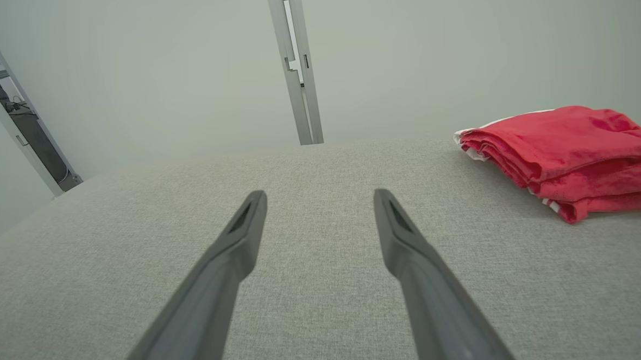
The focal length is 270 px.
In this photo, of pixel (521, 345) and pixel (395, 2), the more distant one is pixel (395, 2).
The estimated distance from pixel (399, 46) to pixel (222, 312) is 75.6 cm.
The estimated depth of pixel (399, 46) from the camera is 68.3 cm.
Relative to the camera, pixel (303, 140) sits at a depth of 85.7 cm.
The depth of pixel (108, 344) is 22.4 cm.
